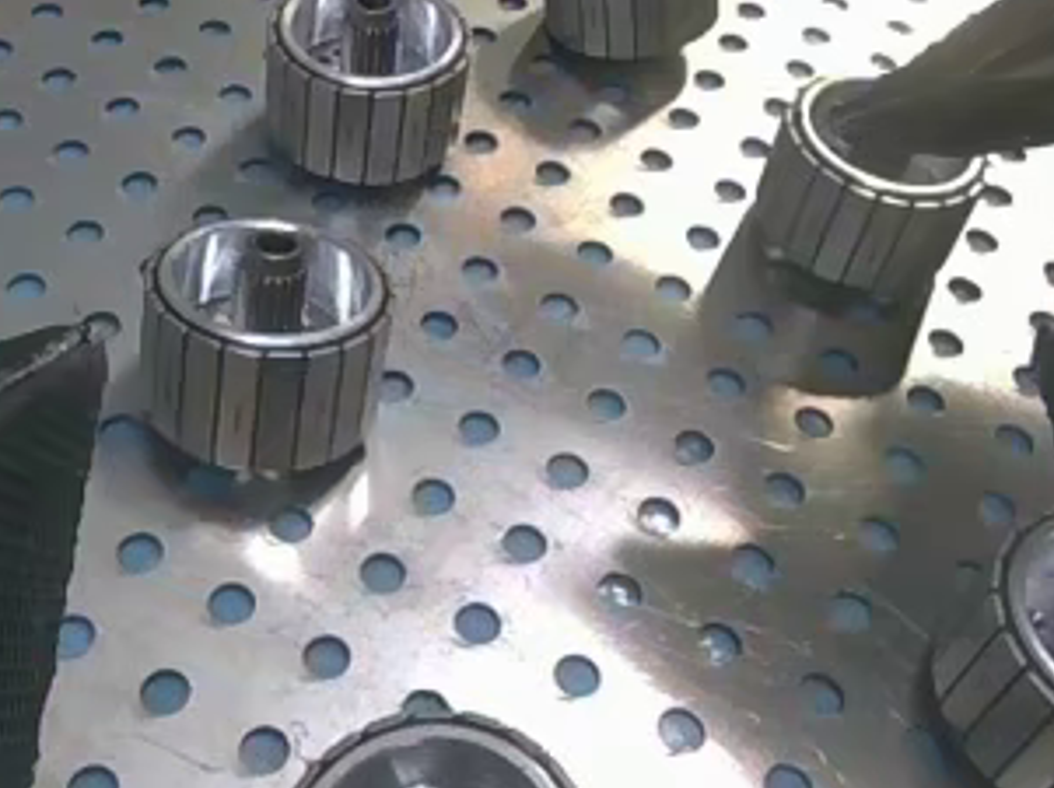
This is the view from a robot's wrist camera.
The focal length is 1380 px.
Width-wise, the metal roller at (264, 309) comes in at 3.3 centimeters.
